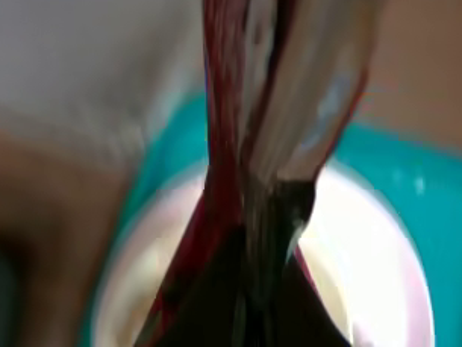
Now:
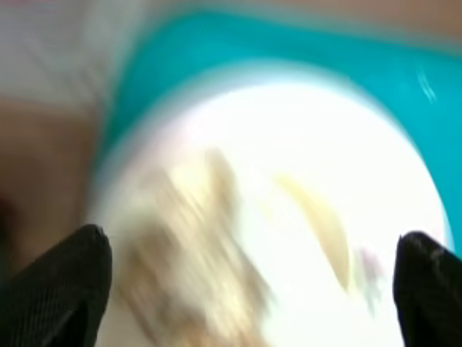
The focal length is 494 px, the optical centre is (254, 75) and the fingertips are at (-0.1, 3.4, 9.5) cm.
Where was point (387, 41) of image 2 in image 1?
[392, 139]
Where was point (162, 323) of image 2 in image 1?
out of view
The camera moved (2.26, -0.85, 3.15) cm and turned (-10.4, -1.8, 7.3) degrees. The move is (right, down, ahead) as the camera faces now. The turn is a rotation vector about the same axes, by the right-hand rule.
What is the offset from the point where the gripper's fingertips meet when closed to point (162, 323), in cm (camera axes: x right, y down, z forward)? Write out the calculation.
In image 1: out of view, so can't triangulate
Depth ≈ 21.1 cm
Right of the camera = (x - centre x) · depth / focal length = (162 - 254) · 21.1 / 494 = -3.9 cm
Down from the camera = (y - centre y) · depth / focal length = (323 - 75) · 21.1 / 494 = 10.6 cm
From the fingertips = (right, down, depth) - fingertips = (-3.9, 10.6, 21.1) - (-0.1, 3.4, 9.5) = (-3.8, 7.2, 11.6) cm
Would the fingertips close on that exact spot? no
